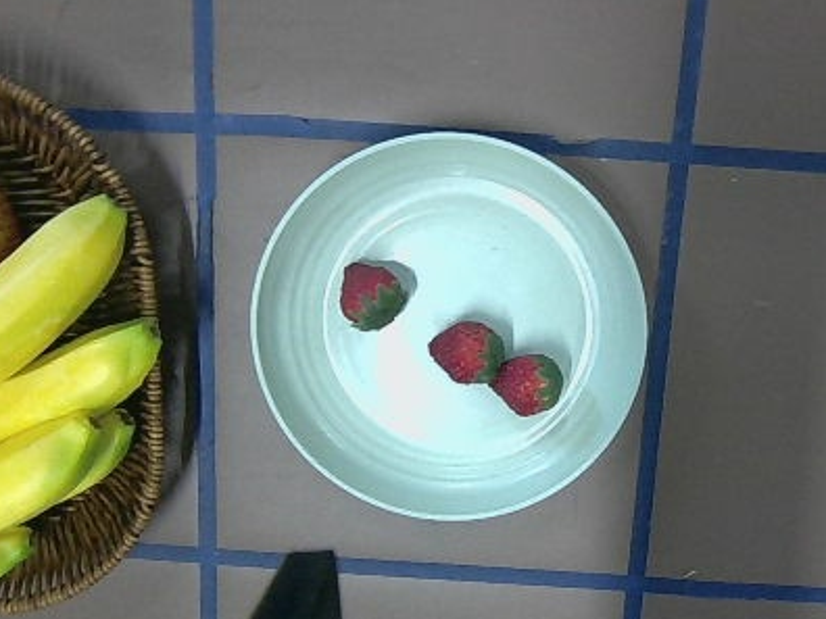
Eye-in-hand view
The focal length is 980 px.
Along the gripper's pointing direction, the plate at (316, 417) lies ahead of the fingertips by 0.332 metres.
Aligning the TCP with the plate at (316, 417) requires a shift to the left.
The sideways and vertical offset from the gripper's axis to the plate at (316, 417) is 0.145 metres to the left and 0.076 metres down.
